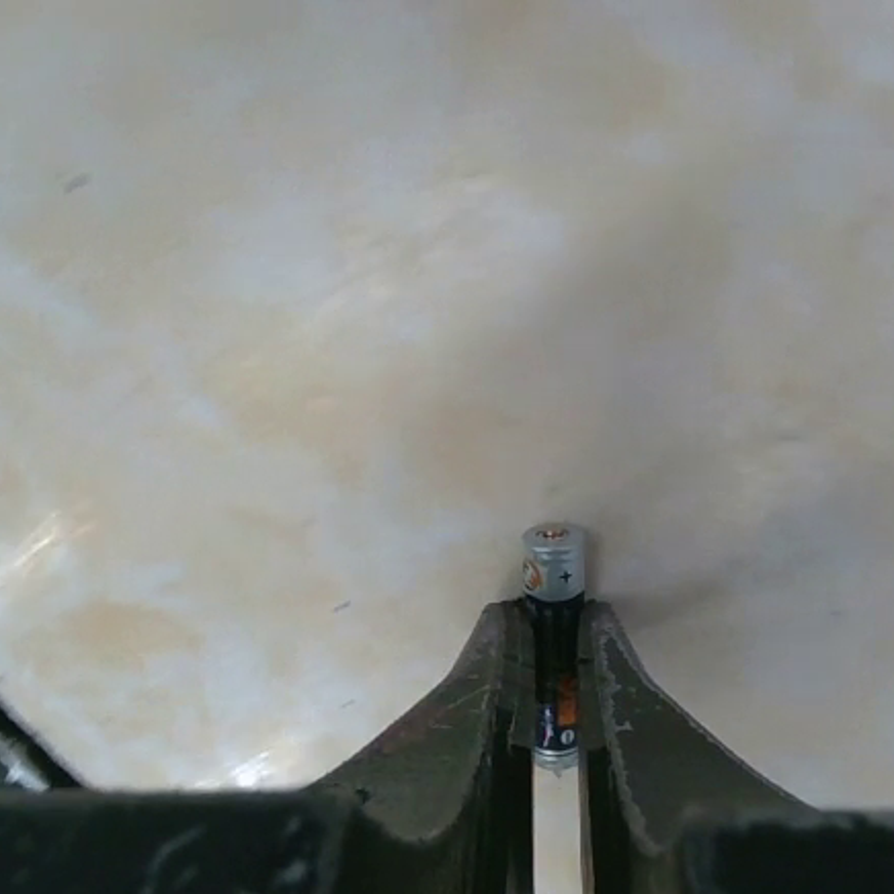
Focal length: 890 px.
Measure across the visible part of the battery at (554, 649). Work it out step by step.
Actual size: about 4.3 cm
Edge pixels: (554, 523), (554, 769)
Apparent size = 769 - 523 = 246 px
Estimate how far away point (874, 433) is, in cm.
13.9
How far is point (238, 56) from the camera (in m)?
0.121
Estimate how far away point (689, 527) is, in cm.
14.5
